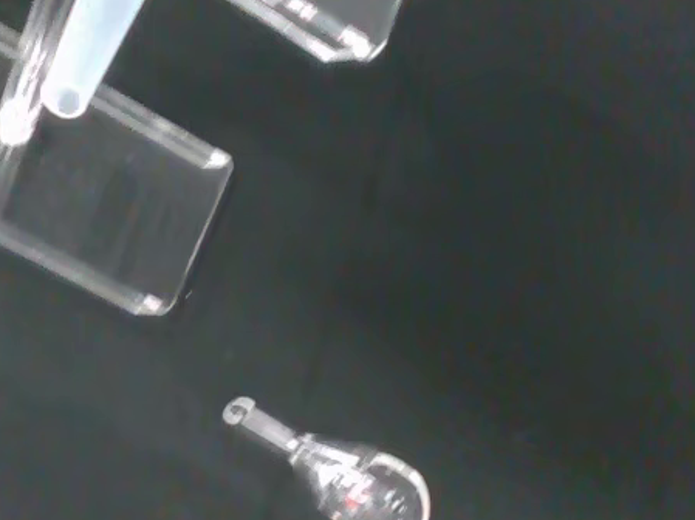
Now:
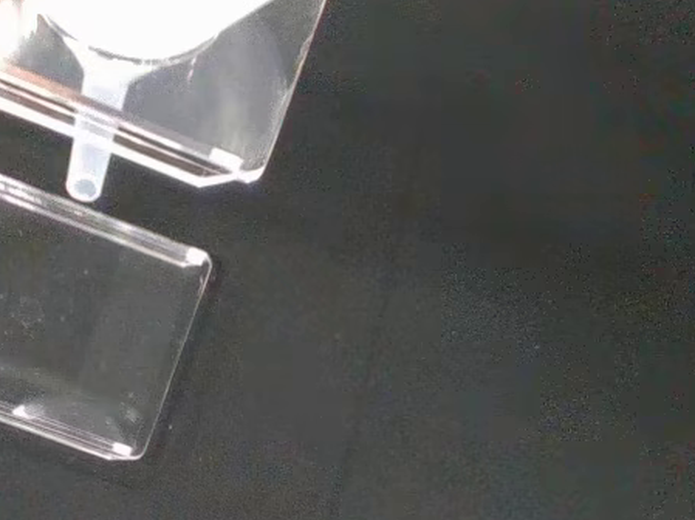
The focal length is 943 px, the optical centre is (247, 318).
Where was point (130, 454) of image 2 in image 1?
[157, 310]
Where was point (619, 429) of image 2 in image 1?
[533, 350]
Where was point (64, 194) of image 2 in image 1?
[114, 87]
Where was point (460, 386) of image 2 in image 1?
[417, 298]
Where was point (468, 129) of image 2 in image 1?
[438, 95]
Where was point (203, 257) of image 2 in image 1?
[226, 160]
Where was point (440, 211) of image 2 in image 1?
[412, 157]
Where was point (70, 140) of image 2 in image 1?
[119, 45]
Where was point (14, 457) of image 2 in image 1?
[63, 297]
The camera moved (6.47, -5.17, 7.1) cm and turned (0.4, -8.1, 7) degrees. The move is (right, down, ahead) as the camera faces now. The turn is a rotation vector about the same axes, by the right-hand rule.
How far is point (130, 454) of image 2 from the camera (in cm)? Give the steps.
Same point in image 1: (157, 310)
Lens distortion: small
Without the rotation = (157, 310) rotated by (-0.4, 8.1, -7) degrees = (290, 319)
Disparity in x = 290 - 130 = 160 px
Pixels from centre = 290 - 247 = 43 px
Depth = (focal length × move right - pixels from centre × move ahead) / disparity = (943 × 6.47 - 43 × 7.1) / 160 = (6101.21 - 305.3) / 160 = 5795.91 / 160 = 36.2 cm
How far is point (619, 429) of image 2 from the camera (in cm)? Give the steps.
Same point in image 1: (533, 350)
Lens distortion: small
Without the rotation = (533, 350) rotated by (-0.4, 8.1, -7) degrees = (688, 313)
Disparity in y = 313 - 429 = -116 px
Pixels from centre = 313 - 318 = -5 px
Depth = (focal length × move down - pixels from centre × move ahead) / disparity = (943 × (-5.17) - (-5) × 7.1) / (-116) = (-4875.31 - (-35.5)) / (-116) = -4839.81 / (-116) = 41.7 cm
